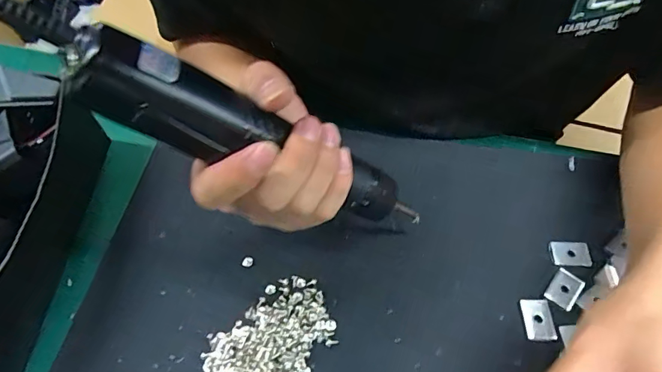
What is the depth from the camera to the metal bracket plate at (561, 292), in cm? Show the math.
Edge pixels: (573, 274), (555, 303)
Physical span parallel to the image plane ≈ 2.6 cm
Span in the image = √((573 - 555)² + (303 - 274)²) = 34 px
Focal length ≈ 430 px
Depth = focal length · physical span / span in the image = 430 · 2.6 / 34 = 32.9 cm
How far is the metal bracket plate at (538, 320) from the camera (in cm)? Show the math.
Edge pixels: (533, 299), (543, 341)
Physical span parallel to the image plane ≈ 3.1 cm
Span in the image = √((543 - 533)² + (341 - 299)²) = 43 px
Depth = focal length · physical span / span in the image = 430 · 3.1 / 43 = 31.0 cm
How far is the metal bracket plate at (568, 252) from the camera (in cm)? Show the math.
Edge pixels: (551, 253), (590, 255)
Physical span parallel to the image plane ≈ 3.1 cm
Span in the image = √((590 - 551)² + (255 - 253)²) = 39 px
Depth = focal length · physical span / span in the image = 430 · 3.1 / 39 = 34.2 cm
